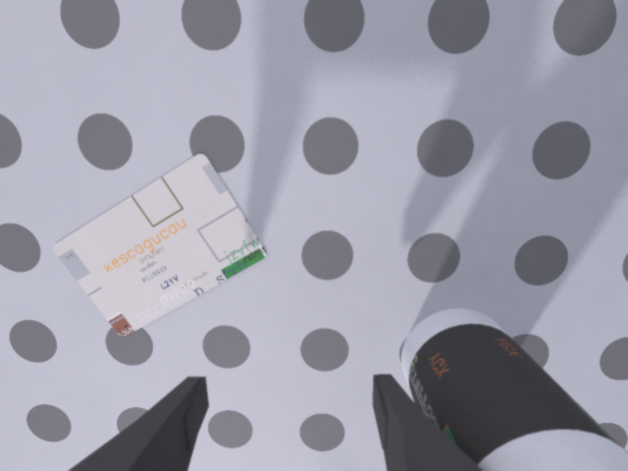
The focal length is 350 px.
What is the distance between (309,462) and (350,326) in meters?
0.084

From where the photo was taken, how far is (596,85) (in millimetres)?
140

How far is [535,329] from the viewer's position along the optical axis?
6.55 inches

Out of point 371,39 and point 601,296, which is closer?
point 371,39

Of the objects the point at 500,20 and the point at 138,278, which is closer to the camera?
the point at 500,20

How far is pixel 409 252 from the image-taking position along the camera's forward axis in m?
0.159

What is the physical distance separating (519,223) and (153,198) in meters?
0.163

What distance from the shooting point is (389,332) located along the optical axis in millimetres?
168

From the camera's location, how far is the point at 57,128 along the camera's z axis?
149 millimetres

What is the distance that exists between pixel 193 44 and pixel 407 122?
93 mm

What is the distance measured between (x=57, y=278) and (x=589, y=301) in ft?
0.824

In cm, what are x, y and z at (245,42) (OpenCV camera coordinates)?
(-2.7, -7.7, 14.0)

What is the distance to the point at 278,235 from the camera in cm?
15.8

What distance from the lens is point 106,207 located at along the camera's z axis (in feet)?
0.515

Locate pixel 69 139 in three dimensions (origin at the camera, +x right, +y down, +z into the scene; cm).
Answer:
(-10.6, -4.1, 15.0)

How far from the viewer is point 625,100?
141 mm

